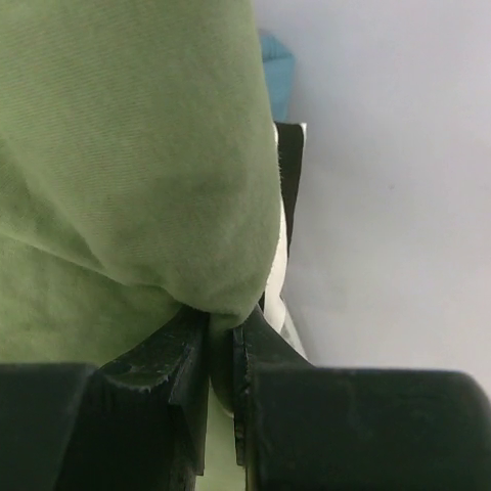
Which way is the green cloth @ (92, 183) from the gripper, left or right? left
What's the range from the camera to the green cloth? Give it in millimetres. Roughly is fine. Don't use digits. one hundred six millimetres
